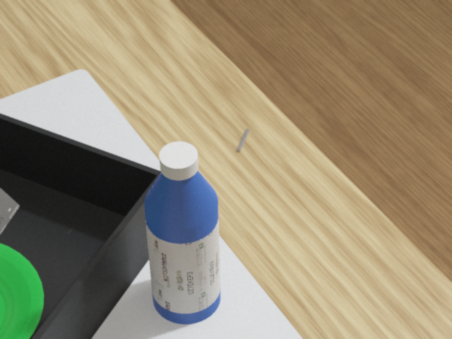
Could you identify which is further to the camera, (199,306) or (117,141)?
(117,141)

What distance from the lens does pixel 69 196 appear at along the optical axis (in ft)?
3.88

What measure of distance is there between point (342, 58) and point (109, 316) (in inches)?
61.02

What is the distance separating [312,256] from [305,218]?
0.05 m

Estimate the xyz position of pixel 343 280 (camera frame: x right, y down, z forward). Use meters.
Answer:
(0.104, 0.098, 1.111)

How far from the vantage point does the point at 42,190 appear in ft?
3.90

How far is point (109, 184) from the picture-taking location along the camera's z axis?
3.749 feet

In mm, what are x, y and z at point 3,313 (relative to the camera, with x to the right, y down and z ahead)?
(-191, 124, 1079)

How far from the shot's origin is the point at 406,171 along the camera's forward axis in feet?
7.63

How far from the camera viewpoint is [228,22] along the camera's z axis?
104.10 inches

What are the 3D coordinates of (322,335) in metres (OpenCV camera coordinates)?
(0.082, 0.141, 1.069)

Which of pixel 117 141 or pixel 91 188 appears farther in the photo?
pixel 117 141

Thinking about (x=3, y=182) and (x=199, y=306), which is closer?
(x=199, y=306)

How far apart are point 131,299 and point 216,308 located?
2.99 inches

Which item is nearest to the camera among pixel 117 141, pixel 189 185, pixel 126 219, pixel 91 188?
pixel 189 185

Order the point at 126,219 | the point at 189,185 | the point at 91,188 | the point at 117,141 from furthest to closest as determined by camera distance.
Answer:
the point at 117,141, the point at 91,188, the point at 126,219, the point at 189,185

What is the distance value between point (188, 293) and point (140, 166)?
13.0 cm

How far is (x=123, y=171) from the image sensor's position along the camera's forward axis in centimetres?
111.9

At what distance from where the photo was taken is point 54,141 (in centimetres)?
113.9

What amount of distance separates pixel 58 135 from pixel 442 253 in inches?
46.67

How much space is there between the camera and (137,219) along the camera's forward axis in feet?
3.53

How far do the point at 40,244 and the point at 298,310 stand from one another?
0.798ft

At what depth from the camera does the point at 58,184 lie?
1180 mm
